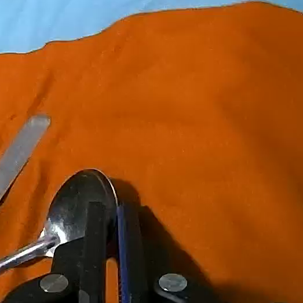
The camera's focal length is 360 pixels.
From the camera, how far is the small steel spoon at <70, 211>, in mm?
About 135 mm from the camera.
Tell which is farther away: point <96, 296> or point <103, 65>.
Point <103, 65> lies farther out.
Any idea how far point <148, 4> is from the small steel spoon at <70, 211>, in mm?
116 mm
